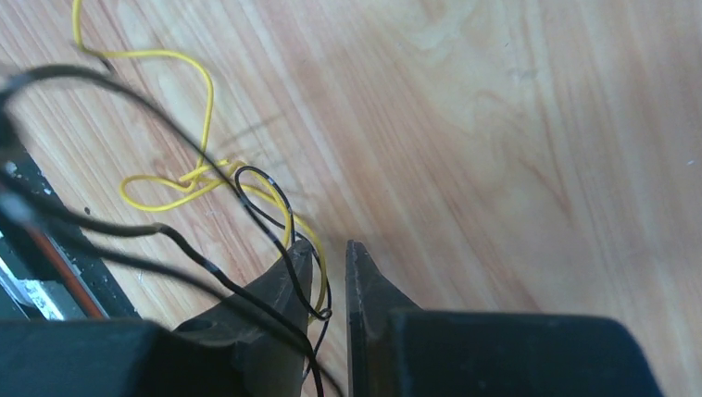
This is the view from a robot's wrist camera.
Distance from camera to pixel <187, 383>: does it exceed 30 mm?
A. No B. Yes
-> B. Yes
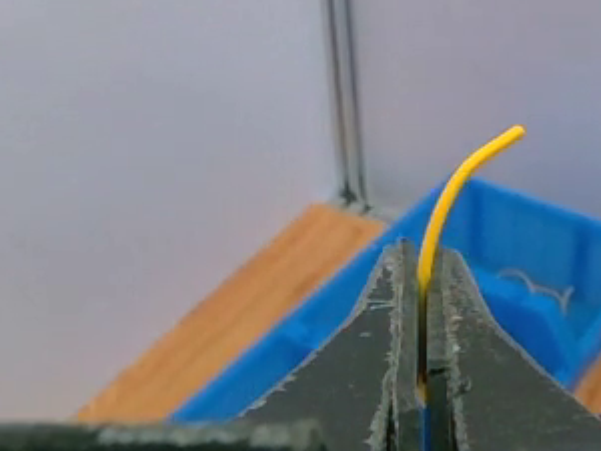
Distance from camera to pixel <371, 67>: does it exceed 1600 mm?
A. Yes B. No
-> B. No
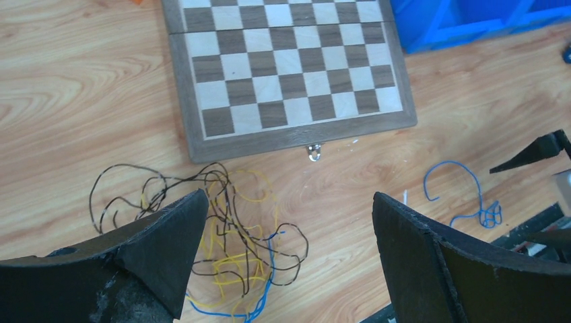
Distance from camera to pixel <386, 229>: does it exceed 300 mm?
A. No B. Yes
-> A. No
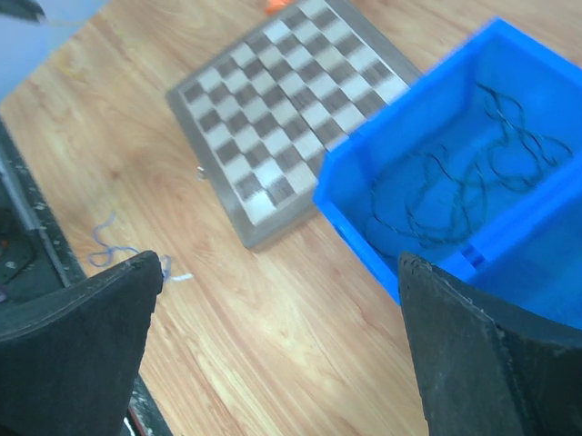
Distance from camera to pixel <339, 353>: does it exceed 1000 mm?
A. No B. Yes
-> A. No
